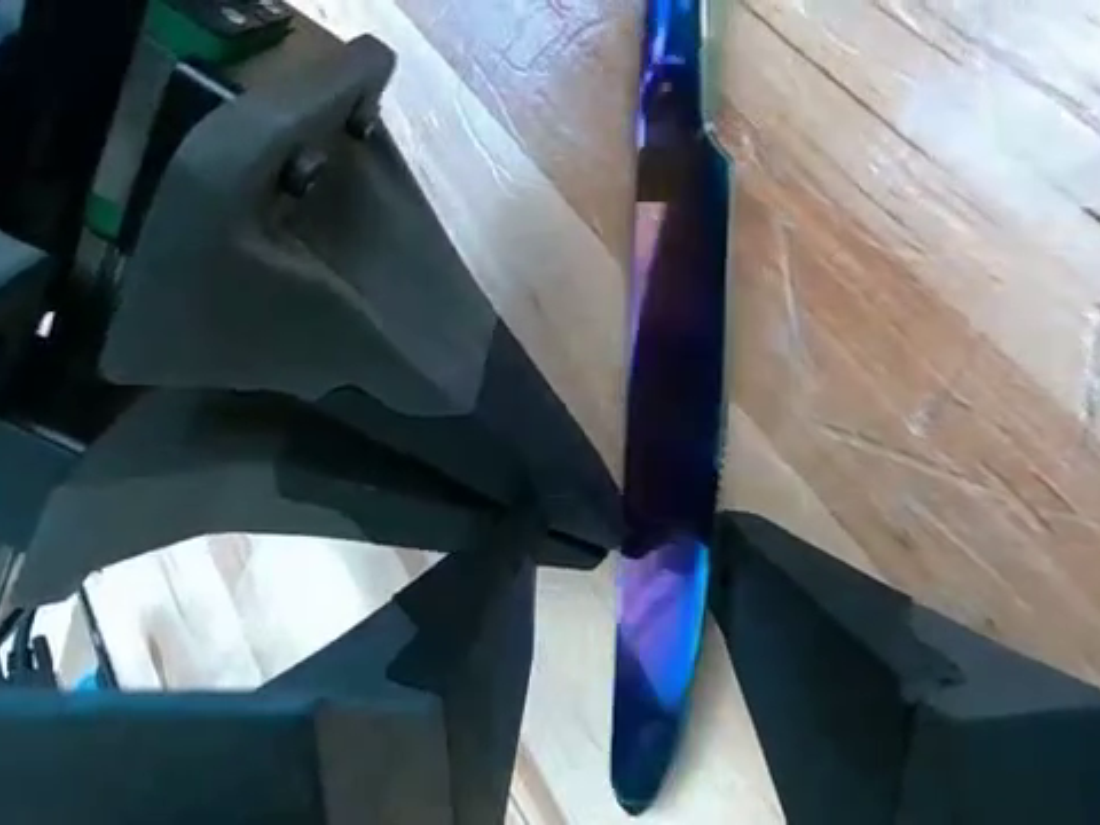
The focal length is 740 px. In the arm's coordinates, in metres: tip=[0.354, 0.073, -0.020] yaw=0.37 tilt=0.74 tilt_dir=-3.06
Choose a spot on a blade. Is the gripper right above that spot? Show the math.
Blade: at (670, 393)
Where the gripper would land: (638, 539)
Error right in the picture ≈ 0.012 m
Error up in the picture ≈ 0.024 m
Picture right, in the arm's axes = (cos(yaw), sin(yaw)) = (cos(0.37), sin(0.37)) = (0.932, 0.362)
Picture up, in the arm's axes = (-sin(yaw), cos(yaw)) = (-0.362, 0.932)
Move = error right × picture right + error up × picture up = 0.012 × (0.932, 0.362) + 0.024 × (-0.362, 0.932) = (0.002, 0.027) m
New position = tip + move = (0.354, 0.073) + (0.002, 0.027) = (0.356, 0.100) m
Distance to move = √(0.002² + 0.027²) = 0.027 m
Lined up (within 0.02 m)? 0.027 ≥ 0.02, so no
